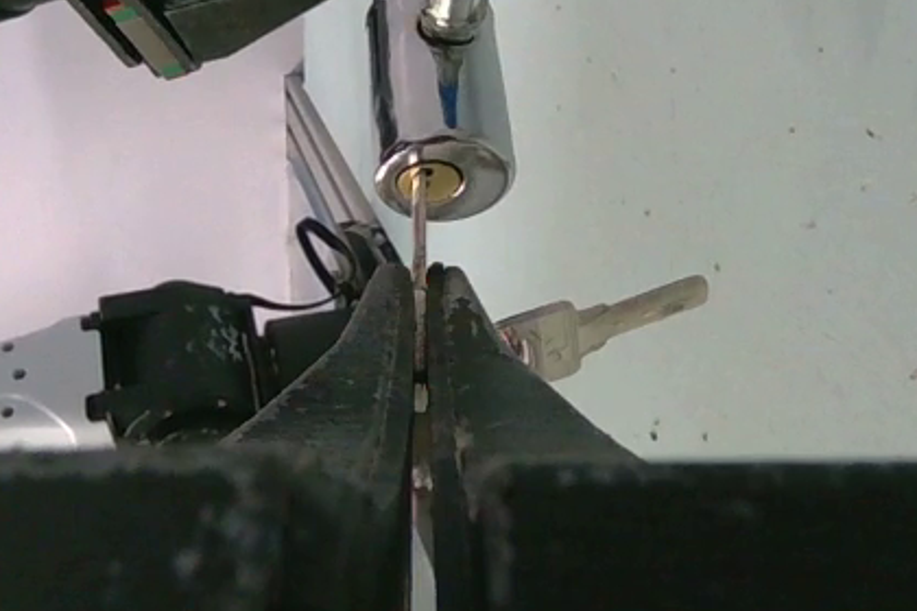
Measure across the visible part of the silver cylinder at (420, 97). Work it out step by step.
True size ≈ 2.3 cm
Endpoints: (371, 99), (504, 94)
Size in pixels = sqrt((504 - 371)^2 + (99 - 94)^2) = 133 px
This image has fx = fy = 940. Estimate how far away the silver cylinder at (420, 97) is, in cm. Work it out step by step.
Distance = focal length * true size / size in pixels = 940 * 2.3 / 133 = 16.3 cm
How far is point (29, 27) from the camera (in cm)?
66.8
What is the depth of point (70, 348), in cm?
44.0
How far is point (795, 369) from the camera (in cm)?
20.0
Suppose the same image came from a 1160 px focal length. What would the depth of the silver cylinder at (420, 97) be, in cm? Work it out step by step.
Distance = focal length * true size / size in pixels = 1160 * 2.3 / 133 = 20.1 cm
